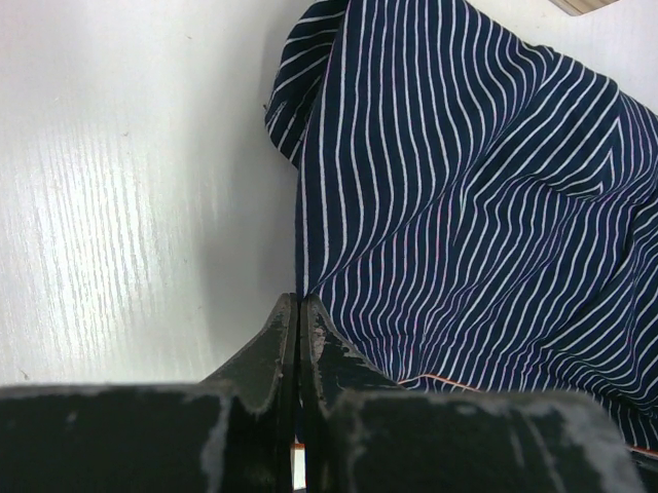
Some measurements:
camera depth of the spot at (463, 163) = 20.6 centimeters
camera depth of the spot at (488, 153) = 21.8 centimeters
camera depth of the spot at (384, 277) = 20.6 centimeters
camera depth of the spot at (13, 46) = 16.0 centimeters
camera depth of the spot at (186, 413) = 3.3 centimeters
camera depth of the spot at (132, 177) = 17.8 centimeters
